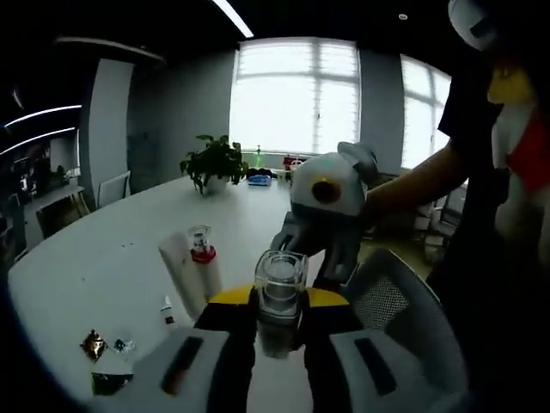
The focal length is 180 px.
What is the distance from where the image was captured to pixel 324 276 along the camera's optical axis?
14.7cm

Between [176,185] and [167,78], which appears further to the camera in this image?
[167,78]

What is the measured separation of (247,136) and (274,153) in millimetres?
460

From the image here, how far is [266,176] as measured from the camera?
125.9 centimetres

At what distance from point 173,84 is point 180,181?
232.5 centimetres

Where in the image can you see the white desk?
(103, 257)

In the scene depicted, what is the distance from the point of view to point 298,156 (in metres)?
2.34

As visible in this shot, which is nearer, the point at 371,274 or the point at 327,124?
the point at 371,274

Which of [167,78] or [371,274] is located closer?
[371,274]

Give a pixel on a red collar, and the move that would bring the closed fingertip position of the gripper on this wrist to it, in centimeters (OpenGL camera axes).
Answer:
(204,255), offset (-11.4, -2.7, -13.6)

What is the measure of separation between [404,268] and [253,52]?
295.4 cm

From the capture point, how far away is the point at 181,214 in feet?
2.33

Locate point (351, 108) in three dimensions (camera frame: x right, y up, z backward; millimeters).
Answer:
(980, 1297, -2033)

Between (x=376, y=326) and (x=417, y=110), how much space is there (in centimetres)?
289.1

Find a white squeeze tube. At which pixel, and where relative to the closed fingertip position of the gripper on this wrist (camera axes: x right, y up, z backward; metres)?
[183,275], offset (-0.128, -0.045, -0.087)

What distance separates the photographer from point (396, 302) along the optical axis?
19.0 centimetres

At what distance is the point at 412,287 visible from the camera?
0.18 m

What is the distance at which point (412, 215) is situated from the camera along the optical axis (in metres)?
2.05

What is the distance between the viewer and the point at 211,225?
25.14 inches

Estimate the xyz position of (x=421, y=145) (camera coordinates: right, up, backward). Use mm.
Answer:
(2074, 873, -1917)
